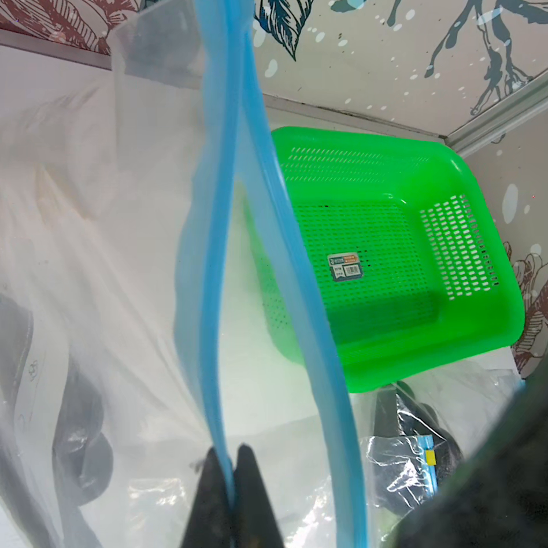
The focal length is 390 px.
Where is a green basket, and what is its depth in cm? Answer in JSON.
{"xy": [400, 237], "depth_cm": 59.1}
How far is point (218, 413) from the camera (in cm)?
9.2
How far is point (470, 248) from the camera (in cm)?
55.6
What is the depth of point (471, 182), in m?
0.558
